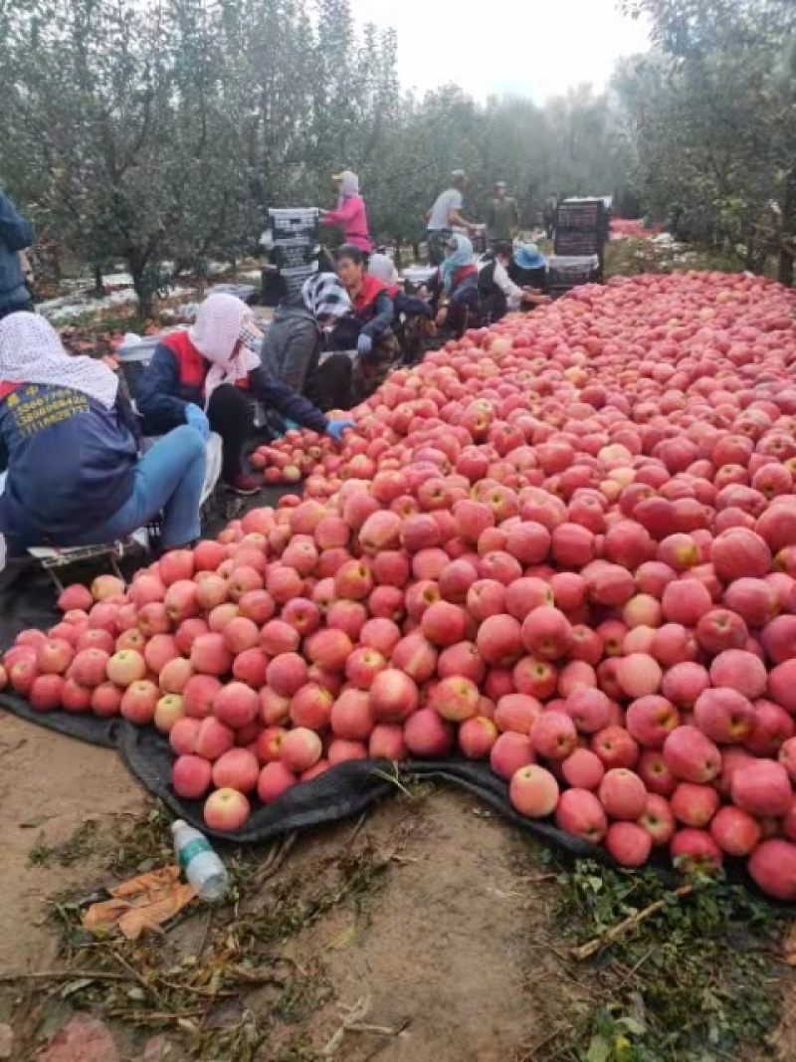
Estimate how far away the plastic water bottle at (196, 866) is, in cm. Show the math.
Edges: (177, 820), (219, 899)
Real span ≈ 28.1 cm
Span in the image = √((219 − 177)² + (899 − 820)²) = 89 px
Focal length ≈ 770 px
Depth = focal length × real span / span in the image = 770 × 28.1 / 89 = 243.1 cm
